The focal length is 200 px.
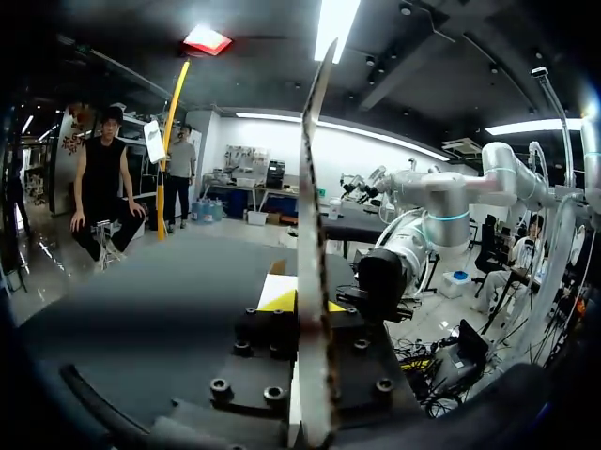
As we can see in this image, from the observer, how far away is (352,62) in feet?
8.552

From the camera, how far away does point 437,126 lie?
162.08 inches

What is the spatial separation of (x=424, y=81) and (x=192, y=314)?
427.8 centimetres

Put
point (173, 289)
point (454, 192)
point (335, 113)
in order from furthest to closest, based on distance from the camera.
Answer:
point (335, 113)
point (173, 289)
point (454, 192)

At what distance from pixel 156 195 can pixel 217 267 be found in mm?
3361

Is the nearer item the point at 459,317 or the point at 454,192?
the point at 454,192

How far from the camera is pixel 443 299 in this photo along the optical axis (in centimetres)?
176.4

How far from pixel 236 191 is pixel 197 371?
4.503m

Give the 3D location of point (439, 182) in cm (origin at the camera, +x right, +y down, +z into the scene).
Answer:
(28.1, -7.7, 32.9)

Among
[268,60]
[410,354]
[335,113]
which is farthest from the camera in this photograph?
[335,113]

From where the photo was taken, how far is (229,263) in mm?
536

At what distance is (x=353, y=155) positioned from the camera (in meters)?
4.802

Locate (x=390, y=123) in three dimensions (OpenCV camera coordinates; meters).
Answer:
(2.288, -2.521, 4.356)

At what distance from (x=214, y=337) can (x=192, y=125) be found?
5260 millimetres

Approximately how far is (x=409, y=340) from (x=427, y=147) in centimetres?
526.3

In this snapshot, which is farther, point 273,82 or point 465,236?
point 273,82

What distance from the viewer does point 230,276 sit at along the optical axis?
0.470 m

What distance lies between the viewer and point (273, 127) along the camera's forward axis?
4.662m

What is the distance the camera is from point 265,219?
13.482 ft

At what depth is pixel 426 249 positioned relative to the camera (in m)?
0.388

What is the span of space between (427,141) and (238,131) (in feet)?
17.046

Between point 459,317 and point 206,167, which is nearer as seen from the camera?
point 459,317

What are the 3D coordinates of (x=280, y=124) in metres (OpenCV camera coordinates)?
(-0.559, -2.462, 4.652)
